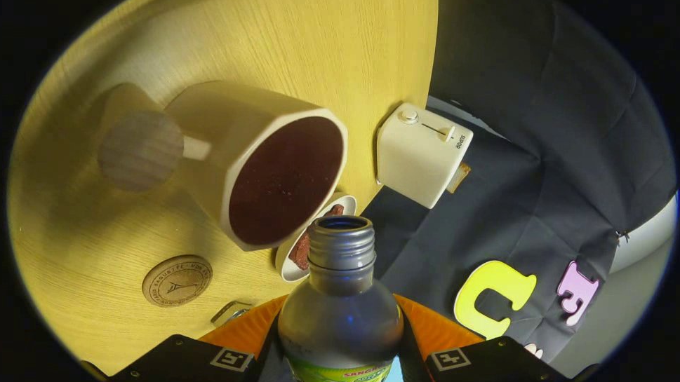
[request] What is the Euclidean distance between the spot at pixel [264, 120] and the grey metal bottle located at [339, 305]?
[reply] 3.5 inches
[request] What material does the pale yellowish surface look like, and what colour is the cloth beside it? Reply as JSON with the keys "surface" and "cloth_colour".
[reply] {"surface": "wood", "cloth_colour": "black"}
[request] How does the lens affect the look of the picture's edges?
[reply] The view is a wide, fisheye-like one, with dark, curved edges around it.
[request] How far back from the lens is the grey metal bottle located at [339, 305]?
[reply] 3.4 inches
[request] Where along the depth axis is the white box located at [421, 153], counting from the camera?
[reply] 14.7 inches
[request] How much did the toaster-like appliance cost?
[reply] Can't tell from the photo
